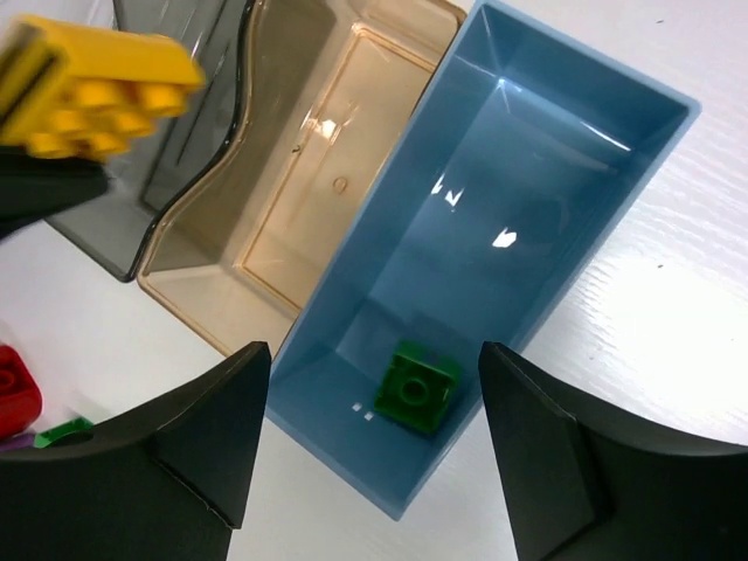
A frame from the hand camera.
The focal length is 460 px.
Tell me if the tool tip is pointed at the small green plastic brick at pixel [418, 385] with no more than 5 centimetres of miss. no
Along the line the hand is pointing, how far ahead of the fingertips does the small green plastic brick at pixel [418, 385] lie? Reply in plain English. Along the gripper's pointing direction, the small green plastic brick at pixel [418, 385] lies ahead of the fingertips by 2.3 centimetres.
